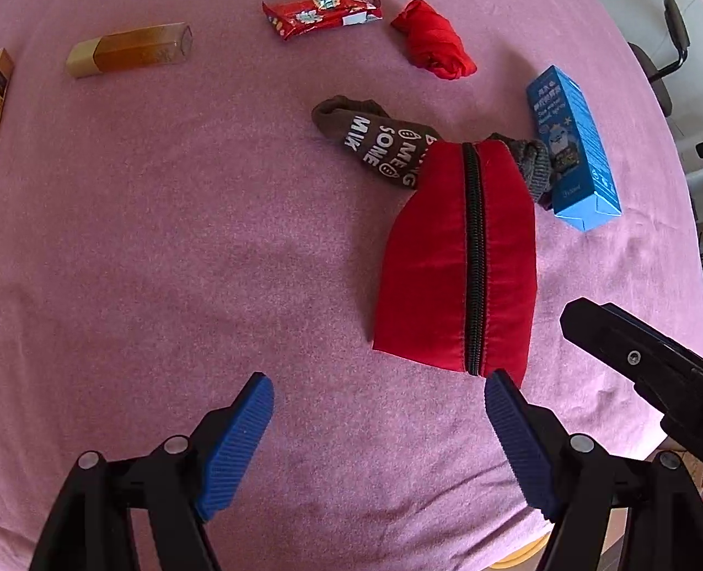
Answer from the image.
What's the camera's distance to point 360,328, in cm? Return JSON.
=> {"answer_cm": 22}
Camera-to-point 241,28 range, in cm? Return JSON.
=> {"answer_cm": 22}
Would point 288,136 be farther from the viewpoint than point 499,273? Return JSON.
=> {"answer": true}
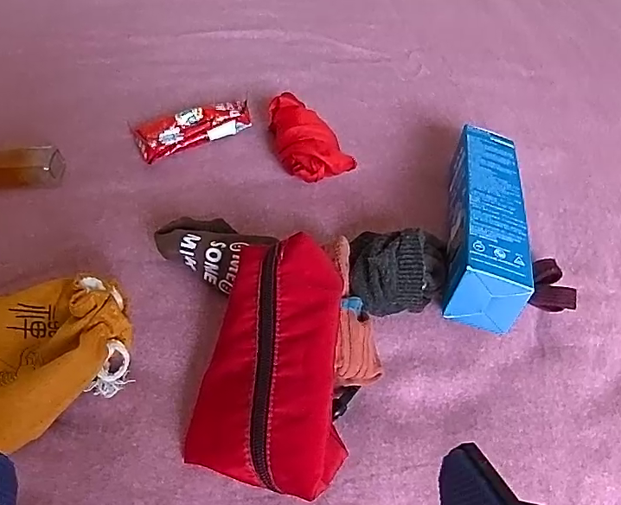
What's the camera's distance to point 410,120, in cm? Return JSON.
=> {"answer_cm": 49}
Camera-to-point 13,393 range, in cm? Return JSON.
=> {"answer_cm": 27}
Would point 158,176 be farther from the viewpoint than point 107,468? Return JSON.
=> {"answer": true}
